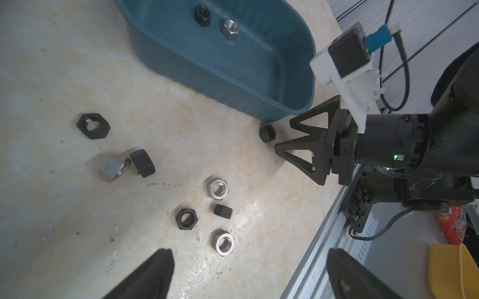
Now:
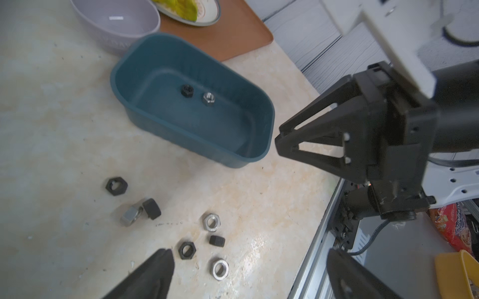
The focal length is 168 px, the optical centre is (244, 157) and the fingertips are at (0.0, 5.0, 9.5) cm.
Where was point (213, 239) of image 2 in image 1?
[219, 210]
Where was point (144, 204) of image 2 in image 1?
[133, 155]
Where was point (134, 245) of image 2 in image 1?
[118, 206]
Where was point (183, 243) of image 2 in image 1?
[182, 209]
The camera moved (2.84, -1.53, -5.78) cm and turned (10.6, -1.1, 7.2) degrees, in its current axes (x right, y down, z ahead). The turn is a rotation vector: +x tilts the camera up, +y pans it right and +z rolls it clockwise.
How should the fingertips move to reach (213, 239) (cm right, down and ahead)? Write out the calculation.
Match in image 1: (219, 210)
Lens distortion: small
Corrected for the turn = (219, 210) rotated by (-10.6, 1.1, -7.2) degrees = (230, 249)
Shift in x = 230 - 213 = 17 px
Pixels from centre = 230 - 244 = -14 px
Depth = (focal length · move right - pixels from centre · move ahead) / shift = (168 · 2.84 - (-14) · (-5.78)) / 17 = (477.12 - 80.92) / 17 = 396.2 / 17 = 23.3 cm
Right of the camera ≈ -4.3 cm
Down from the camera ≈ 10.7 cm
Offset = (right, down, depth) - fingertips = (-4.3, 10.7, 23.3) - (0.0, 5.0, 9.5) = (-4.3, 5.7, 13.8) cm
Between the fingers? no
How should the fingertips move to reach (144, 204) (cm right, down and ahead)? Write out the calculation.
Match in image 1: (133, 155)
Lens distortion: small
Corrected for the turn = (133, 155) rotated by (-10.6, 1.1, -7.2) degrees = (138, 200)
Shift in x = 138 - 144 = -6 px, too small to triangulate
Estimated depth ≈ 21.6 cm
Right of the camera ≈ -12.9 cm
Down from the camera ≈ 5.7 cm
Offset = (right, down, depth) - fingertips = (-12.9, 5.7, 21.6) - (0.0, 5.0, 9.5) = (-12.9, 0.7, 12.1) cm
Between the fingers? no
